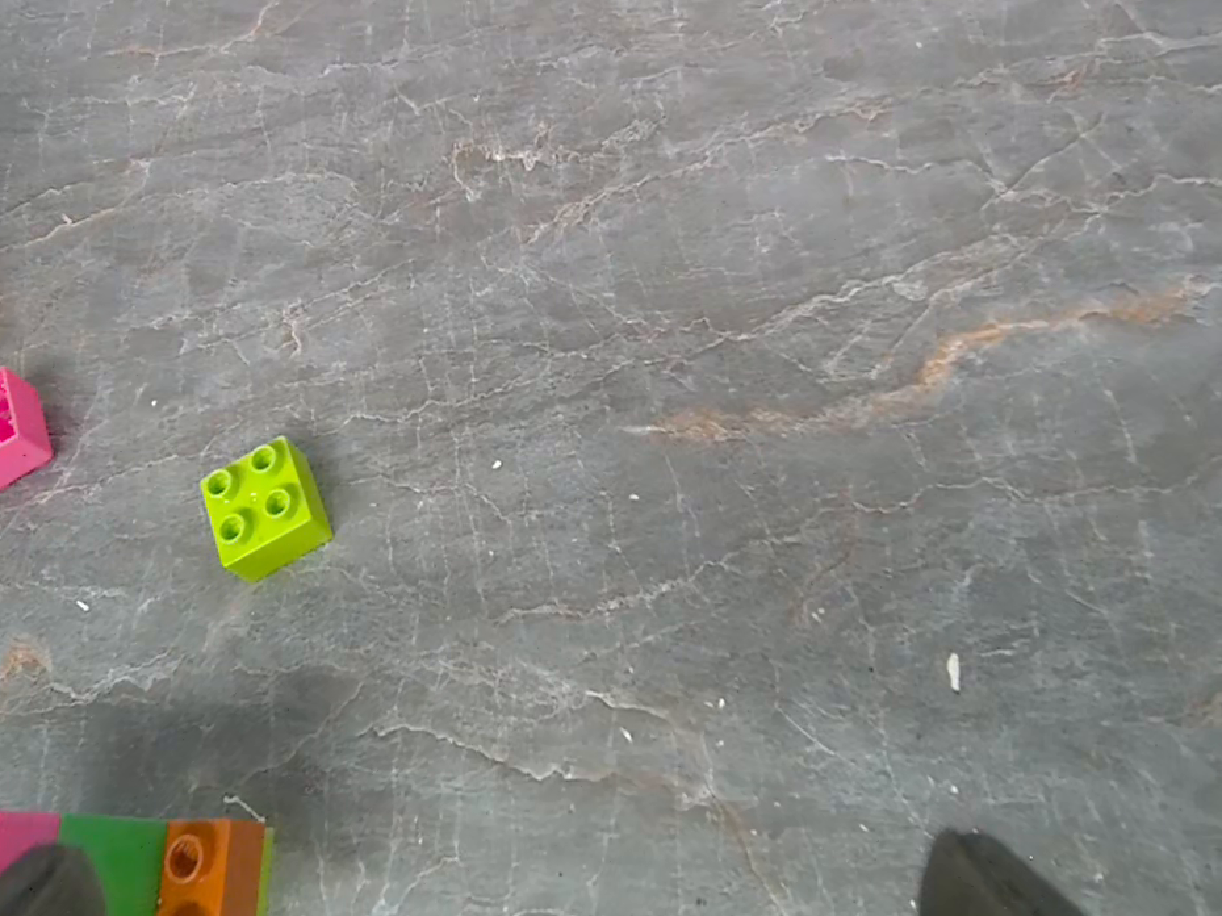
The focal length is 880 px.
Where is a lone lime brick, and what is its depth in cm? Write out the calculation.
Pixel: (267, 505)
Endpoints: (238, 460), (290, 564)
Span in pixels = √((290 − 238)² + (564 − 460)²) = 116 px
Actual span ≈ 3.6 cm
Distance from the camera = focal length × actual span ÷ span in pixels = 880 × 3.6 ÷ 116 = 27.3 cm
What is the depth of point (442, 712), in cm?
26.4
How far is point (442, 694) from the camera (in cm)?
26.6
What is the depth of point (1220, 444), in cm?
25.1
